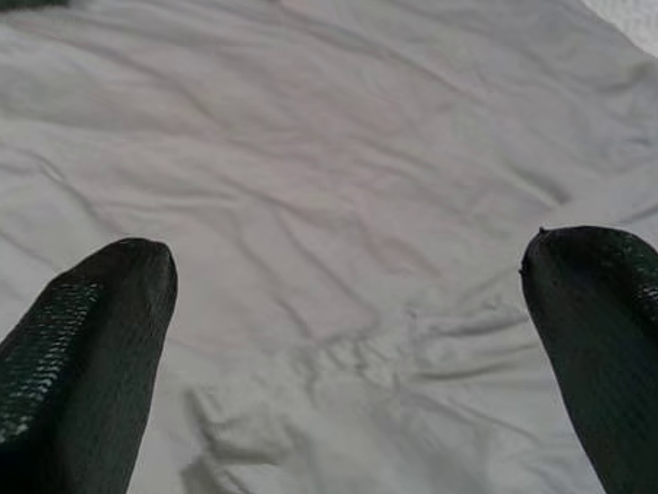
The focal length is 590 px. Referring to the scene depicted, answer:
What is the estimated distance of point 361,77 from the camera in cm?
68.9

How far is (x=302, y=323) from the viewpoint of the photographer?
1.425 ft

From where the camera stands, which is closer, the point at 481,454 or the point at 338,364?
the point at 481,454

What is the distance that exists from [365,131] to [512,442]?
371 mm

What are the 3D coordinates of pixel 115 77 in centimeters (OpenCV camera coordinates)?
(-27.8, -22.1, 73.9)

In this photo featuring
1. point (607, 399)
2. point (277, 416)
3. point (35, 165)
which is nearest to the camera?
point (607, 399)

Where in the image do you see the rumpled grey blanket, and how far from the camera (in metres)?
(323, 135), 0.616 metres

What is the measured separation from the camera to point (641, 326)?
7.0 centimetres

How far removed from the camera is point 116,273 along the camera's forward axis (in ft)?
0.266

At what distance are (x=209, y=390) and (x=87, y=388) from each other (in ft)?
0.927

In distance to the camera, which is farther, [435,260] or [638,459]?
[435,260]

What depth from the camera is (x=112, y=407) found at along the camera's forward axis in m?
0.073

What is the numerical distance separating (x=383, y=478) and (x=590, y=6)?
78.0 centimetres

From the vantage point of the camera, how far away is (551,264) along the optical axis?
3.69 inches

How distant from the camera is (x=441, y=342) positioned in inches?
15.11

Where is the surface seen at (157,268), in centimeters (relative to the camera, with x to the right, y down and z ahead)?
(-2.8, 0.4, 9.5)

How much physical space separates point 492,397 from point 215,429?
16.0 cm

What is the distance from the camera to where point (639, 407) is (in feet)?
0.236
